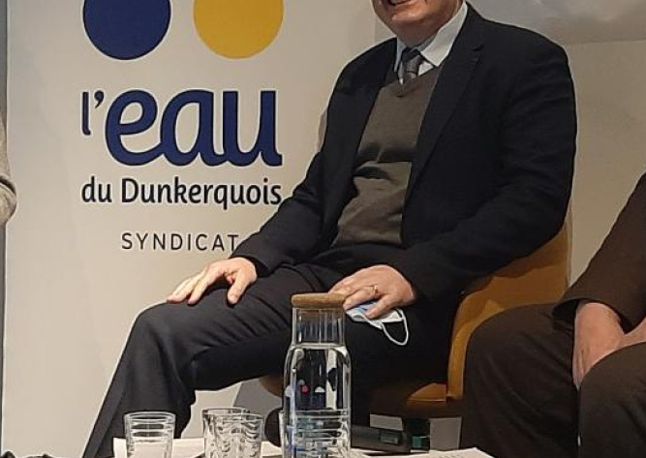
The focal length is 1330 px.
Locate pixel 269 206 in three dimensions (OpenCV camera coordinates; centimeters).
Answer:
(-14, -6, 353)

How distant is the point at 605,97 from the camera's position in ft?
10.4

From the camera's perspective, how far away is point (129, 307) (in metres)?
3.56

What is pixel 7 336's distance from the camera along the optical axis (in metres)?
3.59

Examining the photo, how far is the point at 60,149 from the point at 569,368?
171cm

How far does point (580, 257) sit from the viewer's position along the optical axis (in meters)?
3.24

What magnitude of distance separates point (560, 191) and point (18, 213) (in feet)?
5.21

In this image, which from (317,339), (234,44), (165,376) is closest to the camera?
(317,339)

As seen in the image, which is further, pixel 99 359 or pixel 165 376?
pixel 99 359

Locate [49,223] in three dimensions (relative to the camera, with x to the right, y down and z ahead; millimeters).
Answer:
(-741, -16, 3612)

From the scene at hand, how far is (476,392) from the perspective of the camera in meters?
2.51

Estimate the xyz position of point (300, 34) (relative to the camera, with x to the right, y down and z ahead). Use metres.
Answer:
(-0.06, -0.51, 3.49)

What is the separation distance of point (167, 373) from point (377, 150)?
770 millimetres

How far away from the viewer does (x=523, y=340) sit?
8.20 feet

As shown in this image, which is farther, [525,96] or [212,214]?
[212,214]

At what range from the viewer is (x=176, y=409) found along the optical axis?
2.61m

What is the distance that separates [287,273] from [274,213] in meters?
0.54

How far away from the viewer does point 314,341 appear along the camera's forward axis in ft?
6.68

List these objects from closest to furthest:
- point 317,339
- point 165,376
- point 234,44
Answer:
1. point 317,339
2. point 165,376
3. point 234,44

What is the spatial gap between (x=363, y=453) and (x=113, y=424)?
59 centimetres

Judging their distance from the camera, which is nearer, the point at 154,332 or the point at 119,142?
the point at 154,332

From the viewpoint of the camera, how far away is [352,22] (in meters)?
3.47

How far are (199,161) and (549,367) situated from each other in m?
1.38
